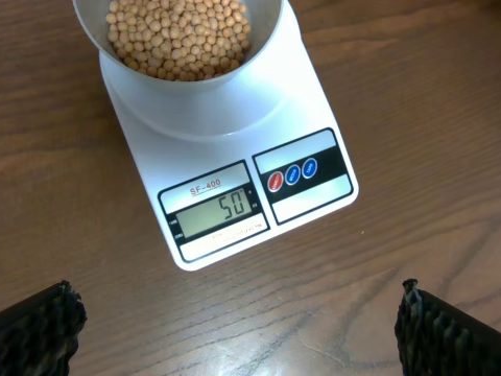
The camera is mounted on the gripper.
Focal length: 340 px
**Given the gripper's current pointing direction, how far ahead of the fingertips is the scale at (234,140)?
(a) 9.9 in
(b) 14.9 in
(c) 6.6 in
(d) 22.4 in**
c

